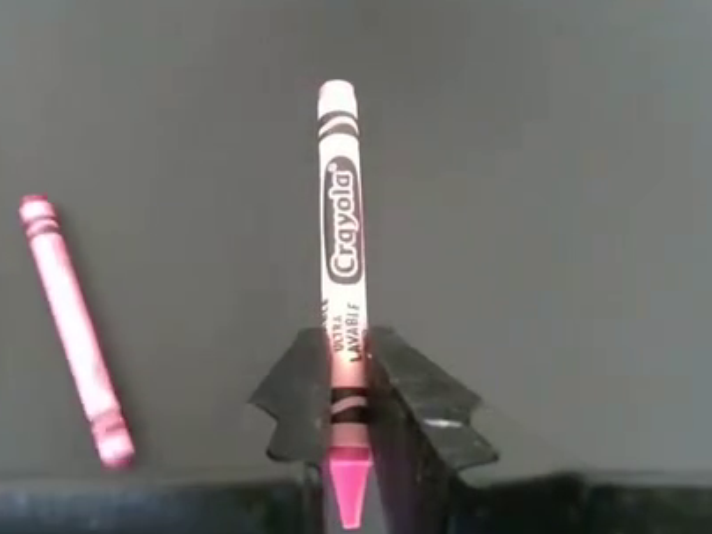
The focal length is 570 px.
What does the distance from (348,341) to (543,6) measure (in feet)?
0.61

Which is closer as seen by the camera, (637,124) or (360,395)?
(360,395)

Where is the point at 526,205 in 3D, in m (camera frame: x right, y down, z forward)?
(0.058, -0.021, 0.204)

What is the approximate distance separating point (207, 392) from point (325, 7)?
5.72 inches

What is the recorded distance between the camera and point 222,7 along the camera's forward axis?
204mm

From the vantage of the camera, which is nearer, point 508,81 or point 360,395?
point 360,395

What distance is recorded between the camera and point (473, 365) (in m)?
0.18

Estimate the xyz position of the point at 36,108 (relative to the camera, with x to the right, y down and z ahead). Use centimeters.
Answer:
(-10.6, -5.3, 17.9)

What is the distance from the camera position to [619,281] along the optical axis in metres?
0.20

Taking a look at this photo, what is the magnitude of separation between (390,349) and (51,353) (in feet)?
0.36

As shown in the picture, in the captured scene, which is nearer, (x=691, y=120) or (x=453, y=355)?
(x=453, y=355)

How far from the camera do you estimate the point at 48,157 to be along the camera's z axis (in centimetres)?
17.5

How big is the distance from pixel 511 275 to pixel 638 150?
0.07 meters

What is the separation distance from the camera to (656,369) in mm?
196

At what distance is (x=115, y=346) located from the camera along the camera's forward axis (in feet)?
0.53

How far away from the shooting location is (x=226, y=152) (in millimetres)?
188

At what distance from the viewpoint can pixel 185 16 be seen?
0.657 ft

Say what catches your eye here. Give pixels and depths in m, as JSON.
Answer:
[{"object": "pink crayon", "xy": [339, 217], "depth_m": 0.119}]
